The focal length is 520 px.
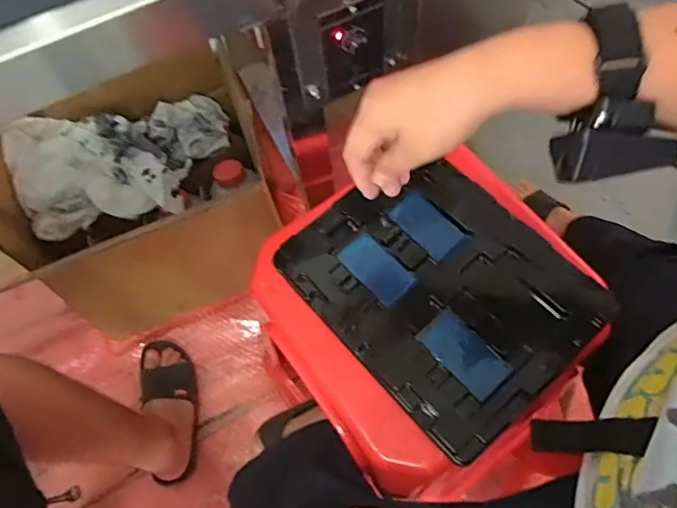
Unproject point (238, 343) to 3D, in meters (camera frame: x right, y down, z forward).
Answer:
(-0.198, 0.177, 1.035)

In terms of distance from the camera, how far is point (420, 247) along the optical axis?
0.550 metres

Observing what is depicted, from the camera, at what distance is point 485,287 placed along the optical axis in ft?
1.734

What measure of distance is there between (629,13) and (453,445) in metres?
0.355

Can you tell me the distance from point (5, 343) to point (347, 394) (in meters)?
0.859

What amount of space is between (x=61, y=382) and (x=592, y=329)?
0.688 meters

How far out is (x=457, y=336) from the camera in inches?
19.94

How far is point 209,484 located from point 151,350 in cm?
28.0

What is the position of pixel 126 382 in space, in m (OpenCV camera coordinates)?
(-0.415, 0.252, 1.026)

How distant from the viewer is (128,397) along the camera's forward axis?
1014 millimetres

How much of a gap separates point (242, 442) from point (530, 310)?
62.7 cm

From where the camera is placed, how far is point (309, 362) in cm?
53.4

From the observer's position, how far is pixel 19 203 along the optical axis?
81.9 cm

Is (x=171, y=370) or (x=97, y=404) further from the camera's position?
(x=171, y=370)

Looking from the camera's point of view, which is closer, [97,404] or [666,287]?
[666,287]

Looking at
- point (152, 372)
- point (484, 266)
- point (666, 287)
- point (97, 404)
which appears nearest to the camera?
point (484, 266)

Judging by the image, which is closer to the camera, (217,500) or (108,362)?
(217,500)

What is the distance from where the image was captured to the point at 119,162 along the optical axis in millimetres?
835

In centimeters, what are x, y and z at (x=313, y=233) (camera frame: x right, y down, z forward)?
(-2.7, -2.2, 56.2)

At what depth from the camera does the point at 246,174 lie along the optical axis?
0.898m

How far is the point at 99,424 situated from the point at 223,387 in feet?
0.875

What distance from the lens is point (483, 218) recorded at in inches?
21.84

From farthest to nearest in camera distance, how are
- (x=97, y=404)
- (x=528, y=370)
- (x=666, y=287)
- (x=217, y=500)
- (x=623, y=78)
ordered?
(x=217, y=500) > (x=97, y=404) > (x=666, y=287) > (x=528, y=370) > (x=623, y=78)
